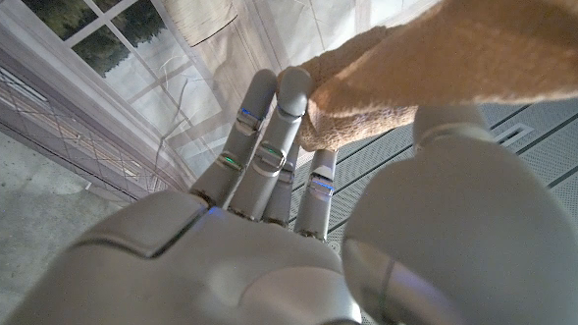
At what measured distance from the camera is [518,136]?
4.336ft

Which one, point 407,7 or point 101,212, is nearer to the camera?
point 407,7

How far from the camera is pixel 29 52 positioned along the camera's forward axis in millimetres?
383

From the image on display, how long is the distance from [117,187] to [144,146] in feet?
0.43

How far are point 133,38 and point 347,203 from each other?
1266 mm

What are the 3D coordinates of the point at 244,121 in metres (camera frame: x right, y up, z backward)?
(-0.022, 0.019, -0.111)

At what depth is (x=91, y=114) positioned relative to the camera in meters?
0.47

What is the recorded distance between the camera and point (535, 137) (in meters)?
1.28

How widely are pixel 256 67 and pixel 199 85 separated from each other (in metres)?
0.14

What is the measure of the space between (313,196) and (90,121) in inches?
22.43

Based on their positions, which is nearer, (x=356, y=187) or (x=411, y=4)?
(x=411, y=4)

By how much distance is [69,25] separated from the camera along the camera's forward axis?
38.4 centimetres

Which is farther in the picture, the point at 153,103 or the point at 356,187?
the point at 356,187

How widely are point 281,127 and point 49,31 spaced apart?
1.718 feet

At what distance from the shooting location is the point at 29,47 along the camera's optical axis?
1.246ft

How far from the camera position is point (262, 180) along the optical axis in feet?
0.34

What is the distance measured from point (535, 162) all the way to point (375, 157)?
0.82m

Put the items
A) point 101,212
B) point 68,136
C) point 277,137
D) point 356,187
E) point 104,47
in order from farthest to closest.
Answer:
point 356,187 → point 101,212 → point 68,136 → point 104,47 → point 277,137

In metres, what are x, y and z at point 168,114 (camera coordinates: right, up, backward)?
(-0.291, 0.106, -0.528)

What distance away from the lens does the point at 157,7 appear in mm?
408

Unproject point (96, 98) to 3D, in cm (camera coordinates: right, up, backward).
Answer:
(-40.2, 12.3, -45.9)

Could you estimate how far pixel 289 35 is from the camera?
46.4 cm

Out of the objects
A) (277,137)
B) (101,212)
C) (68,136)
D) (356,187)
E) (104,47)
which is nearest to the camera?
(277,137)
